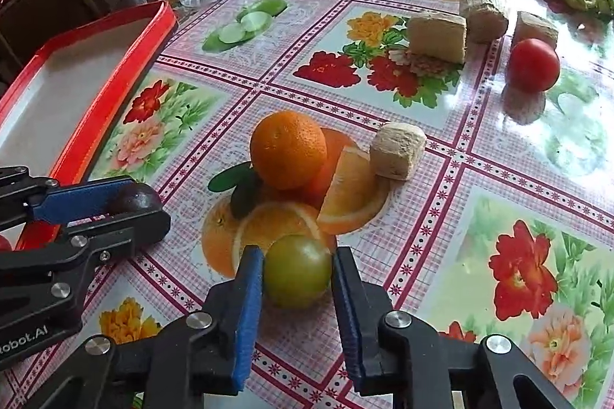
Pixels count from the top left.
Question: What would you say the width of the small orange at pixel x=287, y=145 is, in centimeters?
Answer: 3.4 cm

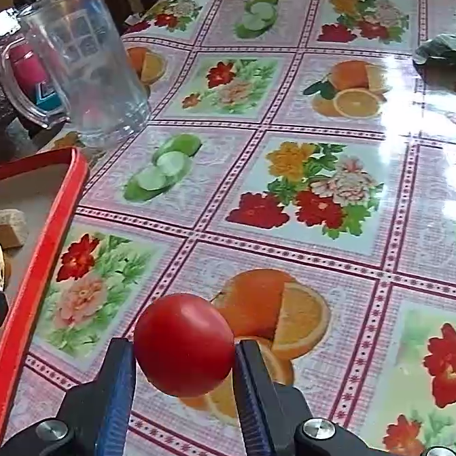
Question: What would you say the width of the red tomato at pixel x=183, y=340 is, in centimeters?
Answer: 2.8 cm

